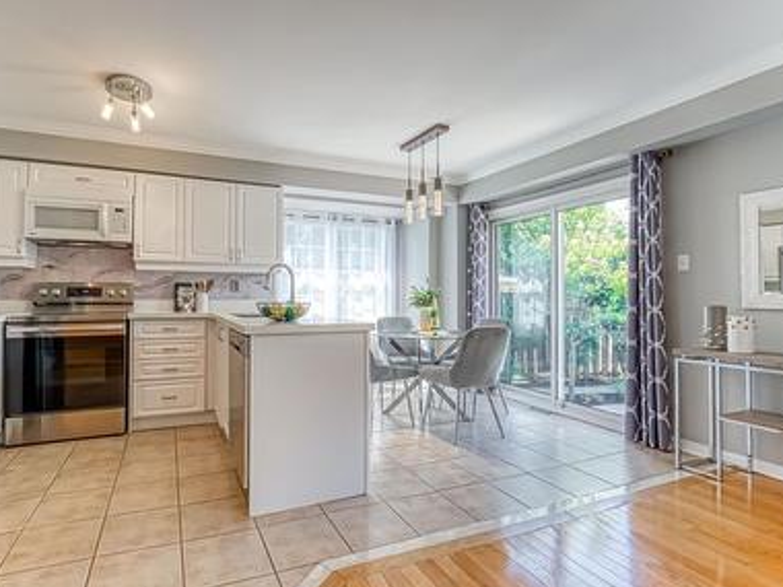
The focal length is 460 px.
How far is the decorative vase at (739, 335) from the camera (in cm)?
271.2
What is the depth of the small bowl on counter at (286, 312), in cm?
253.1
